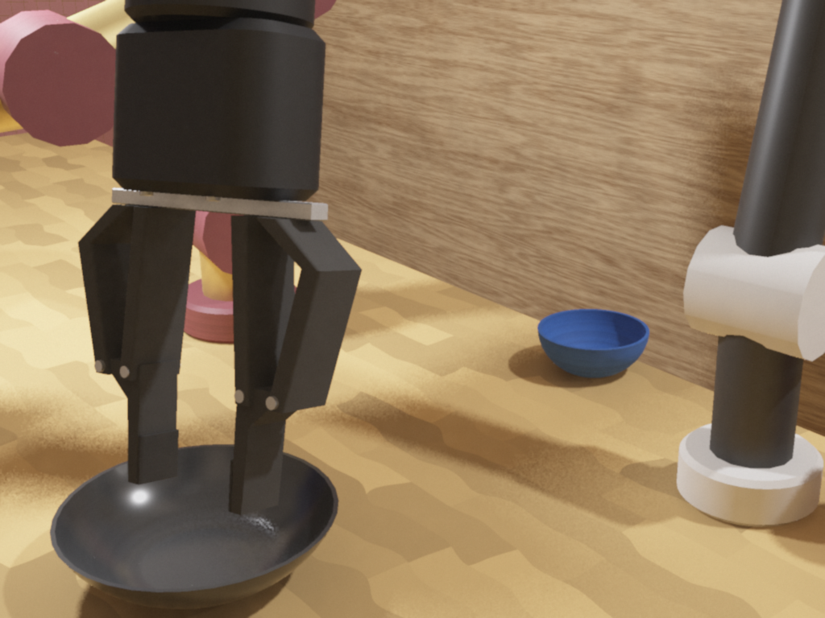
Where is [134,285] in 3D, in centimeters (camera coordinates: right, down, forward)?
(-10.3, -0.9, 43.2)

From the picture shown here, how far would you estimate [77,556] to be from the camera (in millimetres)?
716

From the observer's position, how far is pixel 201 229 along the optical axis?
3.469ft

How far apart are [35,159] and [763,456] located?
137.0 centimetres

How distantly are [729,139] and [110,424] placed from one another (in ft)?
2.600

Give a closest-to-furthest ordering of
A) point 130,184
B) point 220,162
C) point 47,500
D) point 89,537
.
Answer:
1. point 220,162
2. point 130,184
3. point 89,537
4. point 47,500

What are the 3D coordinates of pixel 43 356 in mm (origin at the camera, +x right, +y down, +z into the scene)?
(-342, 44, 1079)

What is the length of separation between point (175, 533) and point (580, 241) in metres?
0.934

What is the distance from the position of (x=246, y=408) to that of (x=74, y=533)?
1.244 feet

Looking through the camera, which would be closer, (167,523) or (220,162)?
(220,162)

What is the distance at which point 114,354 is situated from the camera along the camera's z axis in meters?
0.449

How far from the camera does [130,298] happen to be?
43.4cm

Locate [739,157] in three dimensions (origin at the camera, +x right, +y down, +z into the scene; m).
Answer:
(0.378, -0.176, 1.347)

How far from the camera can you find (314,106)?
0.404 m

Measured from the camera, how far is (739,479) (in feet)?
2.527

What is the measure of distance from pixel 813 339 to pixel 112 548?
0.469m

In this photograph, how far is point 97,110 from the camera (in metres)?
0.843

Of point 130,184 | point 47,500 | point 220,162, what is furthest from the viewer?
point 47,500

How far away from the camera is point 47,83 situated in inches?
32.35

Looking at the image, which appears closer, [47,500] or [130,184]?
[130,184]

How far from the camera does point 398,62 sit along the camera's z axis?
182.8 centimetres

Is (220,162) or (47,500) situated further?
(47,500)

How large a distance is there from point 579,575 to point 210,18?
462mm
